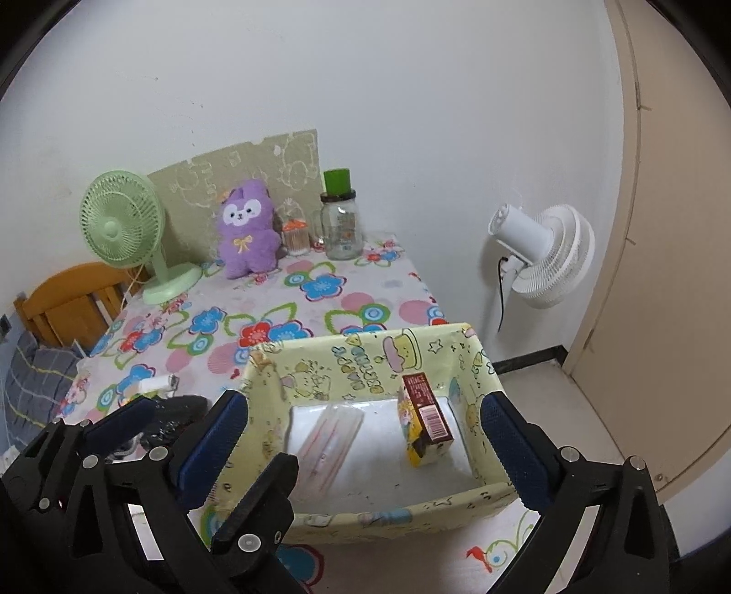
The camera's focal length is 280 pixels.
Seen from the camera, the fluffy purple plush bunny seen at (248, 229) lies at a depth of 54.0 cm.
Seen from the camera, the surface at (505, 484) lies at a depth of 12.5 cm.
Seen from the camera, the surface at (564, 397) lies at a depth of 102.5 cm.
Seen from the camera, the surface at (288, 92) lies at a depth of 47.4 cm.
